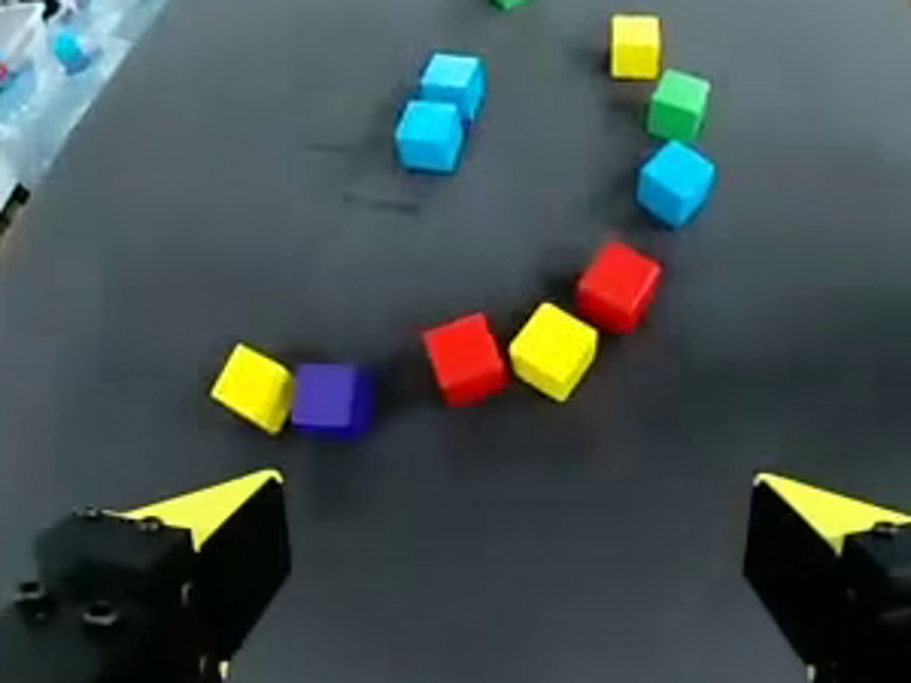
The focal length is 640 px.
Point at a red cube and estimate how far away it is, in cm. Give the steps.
Position in the image: (469, 365)
Edges: (451, 321), (481, 398)
Size in the image = sqrt((481 - 451)**2 + (398 - 321)**2) = 83 px
Real size ~ 3.9 cm
Distance = focal length * real size / size in the image = 640 * 3.9 / 83 = 30.1 cm
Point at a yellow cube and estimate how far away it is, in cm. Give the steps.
Position in the image: (557, 344)
Edges: (532, 383), (576, 317)
Size in the image = sqrt((576 - 532)**2 + (383 - 317)**2) = 79 px
Real size ~ 3.6 cm
Distance = focal length * real size / size in the image = 640 * 3.6 / 79 = 29.2 cm
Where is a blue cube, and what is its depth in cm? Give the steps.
Position in the image: (678, 177)
Edges: (648, 210), (704, 155)
Size in the image = sqrt((704 - 648)**2 + (210 - 155)**2) = 78 px
Real size ~ 4.4 cm
Distance = focal length * real size / size in the image = 640 * 4.4 / 78 = 36.1 cm
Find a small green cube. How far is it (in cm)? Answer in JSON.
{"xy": [678, 101], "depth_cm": 36.2}
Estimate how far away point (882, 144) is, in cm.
37.5
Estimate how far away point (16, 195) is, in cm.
133.4
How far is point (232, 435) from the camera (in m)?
0.30
